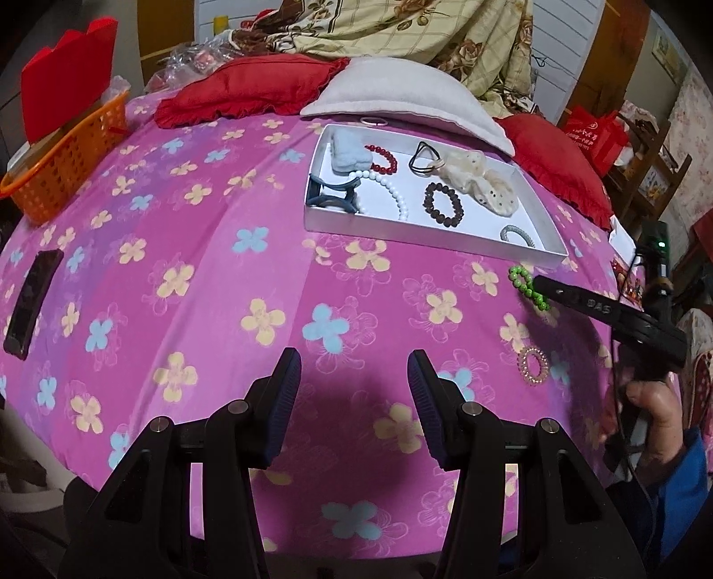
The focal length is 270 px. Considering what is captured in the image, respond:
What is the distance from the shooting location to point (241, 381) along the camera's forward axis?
0.187 metres

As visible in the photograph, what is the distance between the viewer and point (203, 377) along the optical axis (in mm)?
182

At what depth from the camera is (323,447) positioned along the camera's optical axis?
0.559 ft

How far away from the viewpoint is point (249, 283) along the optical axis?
0.233 meters

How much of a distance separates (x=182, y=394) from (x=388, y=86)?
0.552 m

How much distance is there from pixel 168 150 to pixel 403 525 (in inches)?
22.45

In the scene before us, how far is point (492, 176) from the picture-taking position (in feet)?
1.129

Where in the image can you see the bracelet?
(526, 285)

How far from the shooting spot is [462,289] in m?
0.262

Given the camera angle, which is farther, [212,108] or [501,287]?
[212,108]

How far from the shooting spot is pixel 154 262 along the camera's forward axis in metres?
0.229

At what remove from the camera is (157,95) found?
484mm

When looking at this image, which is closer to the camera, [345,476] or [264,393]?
[264,393]

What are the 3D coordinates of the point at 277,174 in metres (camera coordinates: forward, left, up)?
(0.320, 0.096, 0.149)

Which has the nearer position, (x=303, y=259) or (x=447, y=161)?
(x=303, y=259)

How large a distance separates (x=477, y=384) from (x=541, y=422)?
156 mm

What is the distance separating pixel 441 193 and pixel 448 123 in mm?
208

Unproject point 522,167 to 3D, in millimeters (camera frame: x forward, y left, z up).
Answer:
(461, -360, 264)
